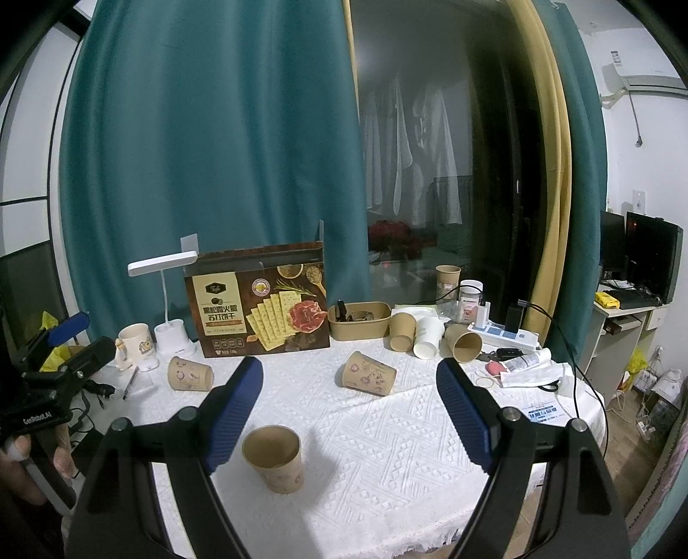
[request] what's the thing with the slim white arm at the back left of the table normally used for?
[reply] It's a desk lamp, used to light up the work area.
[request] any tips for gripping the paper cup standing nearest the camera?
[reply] Grip it gently around the sides, since paper crushes easily.
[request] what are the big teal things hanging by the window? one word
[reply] Curtains
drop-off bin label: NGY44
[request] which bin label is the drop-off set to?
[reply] Bin NGY44
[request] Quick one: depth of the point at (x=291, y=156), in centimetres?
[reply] 59.8 centimeters.
